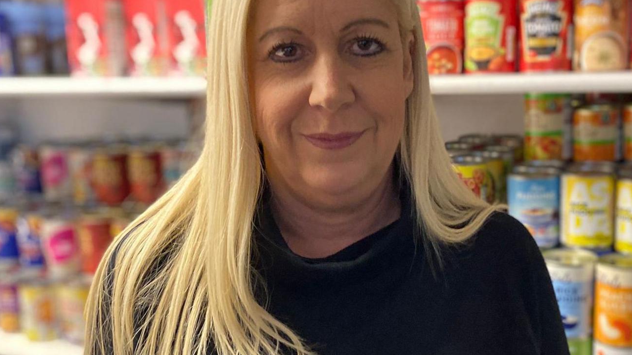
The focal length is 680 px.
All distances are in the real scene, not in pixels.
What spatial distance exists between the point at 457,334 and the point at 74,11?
1.16 m

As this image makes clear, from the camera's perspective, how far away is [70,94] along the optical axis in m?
1.53

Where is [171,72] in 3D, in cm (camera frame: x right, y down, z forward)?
(-31, -23, 151)

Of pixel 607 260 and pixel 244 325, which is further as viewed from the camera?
pixel 607 260

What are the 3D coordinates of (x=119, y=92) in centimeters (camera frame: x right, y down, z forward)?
(-41, -18, 147)

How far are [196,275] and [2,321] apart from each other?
1.16 metres

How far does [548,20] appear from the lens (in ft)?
3.87

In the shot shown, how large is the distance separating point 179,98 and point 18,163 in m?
0.49

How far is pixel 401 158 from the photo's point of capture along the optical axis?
0.91 m

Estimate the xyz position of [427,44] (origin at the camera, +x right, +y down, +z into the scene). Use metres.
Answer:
(0.21, -0.25, 1.25)

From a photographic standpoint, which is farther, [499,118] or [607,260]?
[499,118]

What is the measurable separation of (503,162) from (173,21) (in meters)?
0.75

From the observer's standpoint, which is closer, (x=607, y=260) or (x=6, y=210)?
(x=607, y=260)

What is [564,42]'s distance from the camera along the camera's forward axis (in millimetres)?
1185

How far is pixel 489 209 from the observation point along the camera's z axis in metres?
0.90

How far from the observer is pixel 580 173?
121cm

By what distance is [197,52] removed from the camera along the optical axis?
1463mm

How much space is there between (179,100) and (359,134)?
1.42 metres

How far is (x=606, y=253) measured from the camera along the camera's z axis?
1221 millimetres

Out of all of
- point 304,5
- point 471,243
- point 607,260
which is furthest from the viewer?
point 607,260

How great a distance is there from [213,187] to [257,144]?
7 cm

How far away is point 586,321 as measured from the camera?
3.98 ft

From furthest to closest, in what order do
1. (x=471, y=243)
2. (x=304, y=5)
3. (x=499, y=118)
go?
1. (x=499, y=118)
2. (x=471, y=243)
3. (x=304, y=5)
